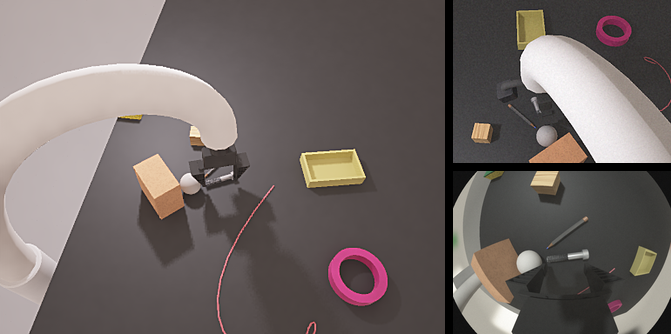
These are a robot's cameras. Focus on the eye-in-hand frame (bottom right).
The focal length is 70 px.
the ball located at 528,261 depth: 0.10m.
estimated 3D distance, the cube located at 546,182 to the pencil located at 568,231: 0.09m.
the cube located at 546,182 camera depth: 0.07m.
